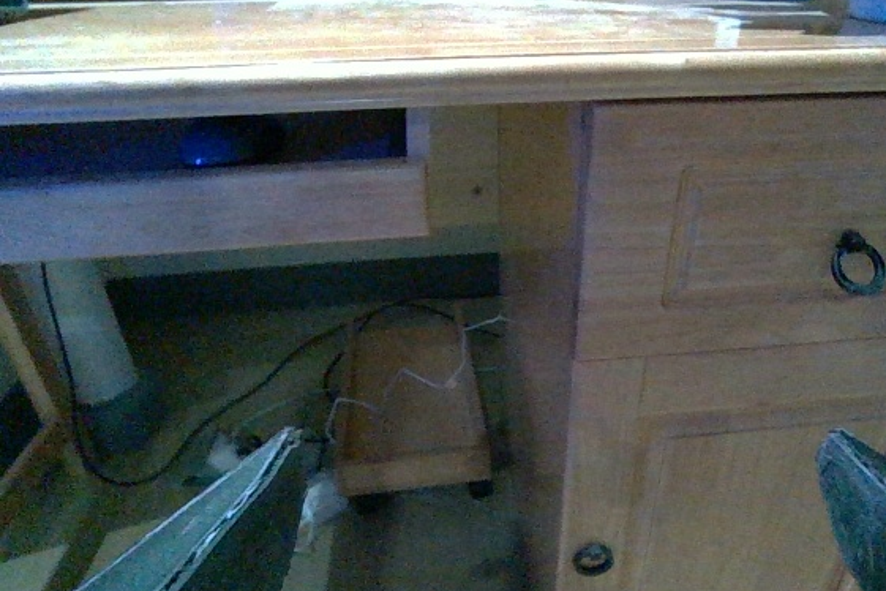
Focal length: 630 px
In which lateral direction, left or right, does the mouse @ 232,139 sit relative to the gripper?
Left.

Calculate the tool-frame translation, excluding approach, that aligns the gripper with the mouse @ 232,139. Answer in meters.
0.173 m left, 0.029 m down.

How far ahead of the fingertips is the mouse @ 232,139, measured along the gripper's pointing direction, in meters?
Approx. 0.300 m.

